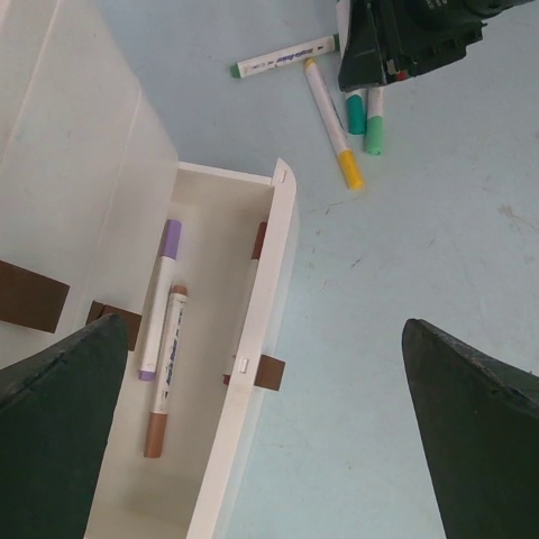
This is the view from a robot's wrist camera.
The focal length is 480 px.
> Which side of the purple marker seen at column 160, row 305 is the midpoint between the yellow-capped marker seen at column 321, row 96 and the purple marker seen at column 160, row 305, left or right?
Right.
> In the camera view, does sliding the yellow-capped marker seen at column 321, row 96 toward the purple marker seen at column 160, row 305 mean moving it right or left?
Left.
